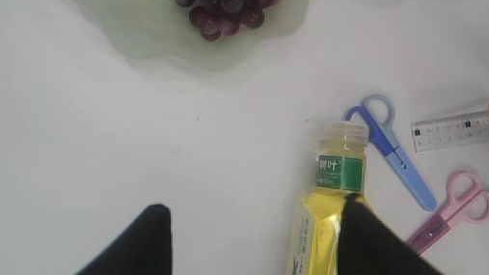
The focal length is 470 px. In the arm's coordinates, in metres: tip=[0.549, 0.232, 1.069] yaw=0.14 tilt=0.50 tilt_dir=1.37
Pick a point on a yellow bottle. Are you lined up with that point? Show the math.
Yellow bottle: at (320, 273)
Where the gripper would land: (188, 181)
Gap right in the picture: about 0.103 m
Gap up in the picture: about -0.069 m
Picture right, in the arm's axes = (cos(yaw), sin(yaw)) = (cos(0.14), sin(0.14)) = (0.990, 0.140)
Picture up, in the arm's axes = (-sin(yaw), cos(yaw)) = (-0.140, 0.990)
Move = gap right * picture right + gap up * picture up = 0.103 * (0.990, 0.140) + (-0.069) * (-0.140, 0.990) = (0.112, -0.054) m
Goal = tip + move = (0.549, 0.232) + (0.112, -0.054) = (0.661, 0.178) m
Length of the move = sqrt(0.112^2 + (-0.054)^2) = 0.124 m
Lined up (within 0.02 m)? 0.124 >= 0.02, so no
